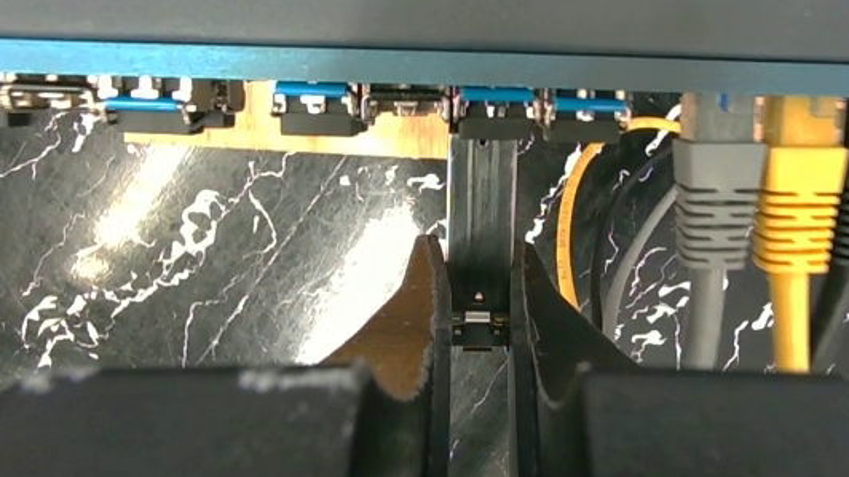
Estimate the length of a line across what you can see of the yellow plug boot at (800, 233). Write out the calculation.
Actual size: about 1.3 cm
Opposite edges: (754, 230), (832, 236)
Size in the image = sqrt((832 - 754)^2 + (236 - 230)^2) = 78 px
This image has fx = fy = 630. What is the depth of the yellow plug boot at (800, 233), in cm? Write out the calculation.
Depth = focal length * actual size / size in the image = 630 * 1.3 / 78 = 10.5 cm
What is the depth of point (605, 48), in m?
0.091
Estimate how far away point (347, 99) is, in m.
0.098
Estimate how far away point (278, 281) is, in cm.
41.4
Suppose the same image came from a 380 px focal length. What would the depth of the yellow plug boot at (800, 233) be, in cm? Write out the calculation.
Depth = focal length * actual size / size in the image = 380 * 1.3 / 78 = 6.3 cm
